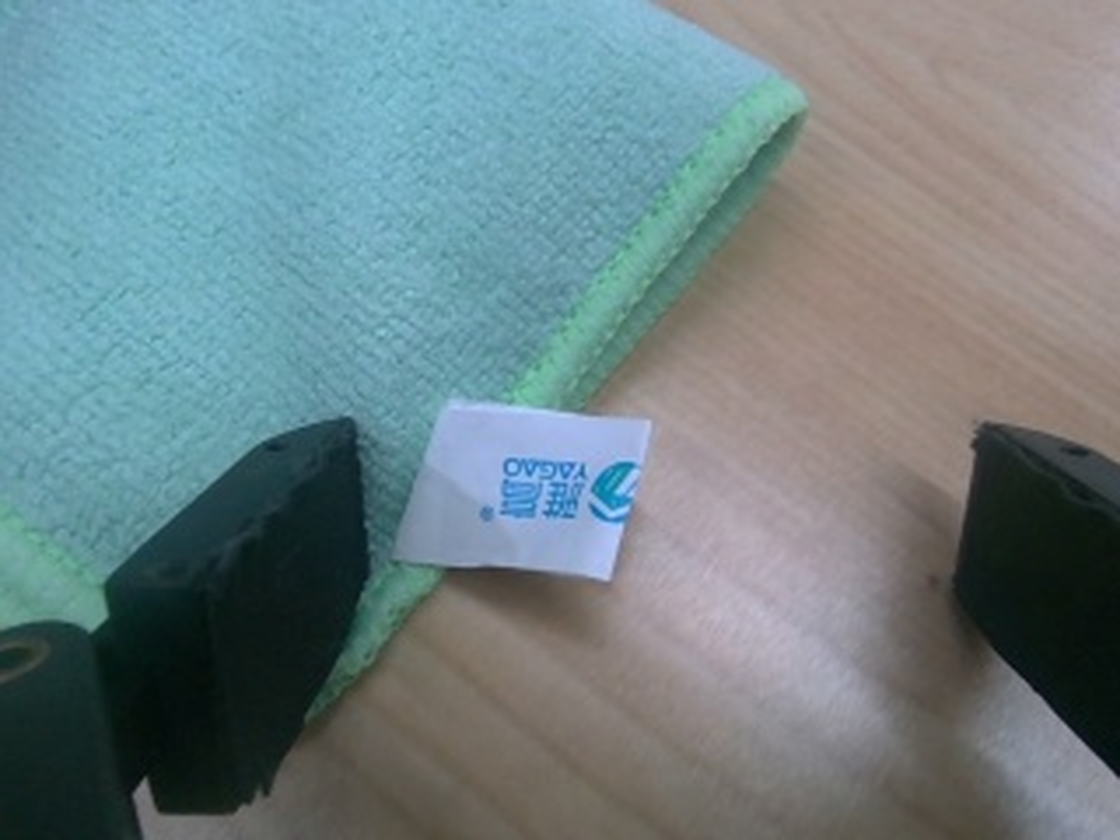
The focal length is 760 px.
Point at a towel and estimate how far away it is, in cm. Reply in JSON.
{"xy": [271, 218], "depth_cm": 10.1}
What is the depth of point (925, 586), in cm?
10.1
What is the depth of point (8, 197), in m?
0.11
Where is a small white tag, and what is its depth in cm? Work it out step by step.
Pixel: (530, 477)
Endpoints: (418, 480), (630, 501)
Size in the image = sqrt((630 - 418)^2 + (501 - 480)^2) = 213 px
Physical size ≈ 2.5 cm
Distance = focal length * physical size / size in the image = 760 * 2.5 / 213 = 8.9 cm
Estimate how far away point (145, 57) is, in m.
0.11
